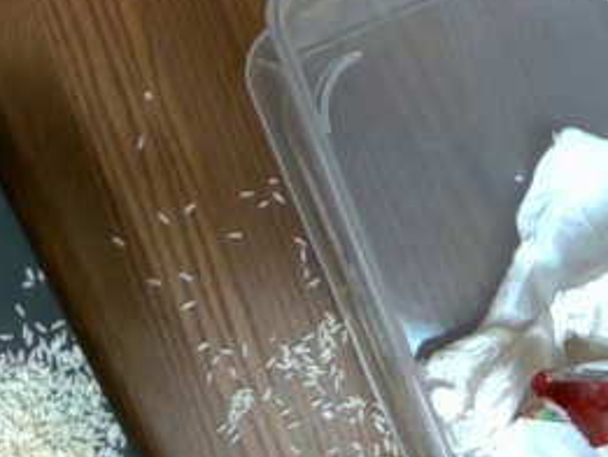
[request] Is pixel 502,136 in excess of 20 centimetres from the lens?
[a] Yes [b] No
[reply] a
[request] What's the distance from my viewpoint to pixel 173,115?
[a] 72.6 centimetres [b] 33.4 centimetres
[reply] b
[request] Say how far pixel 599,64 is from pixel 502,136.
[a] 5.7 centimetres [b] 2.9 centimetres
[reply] a
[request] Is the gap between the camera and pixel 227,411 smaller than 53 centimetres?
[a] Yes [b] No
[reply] a
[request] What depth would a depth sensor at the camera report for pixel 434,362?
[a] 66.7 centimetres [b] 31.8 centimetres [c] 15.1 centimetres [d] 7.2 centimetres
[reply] b
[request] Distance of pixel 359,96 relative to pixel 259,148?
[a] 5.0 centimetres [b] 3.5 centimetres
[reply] a
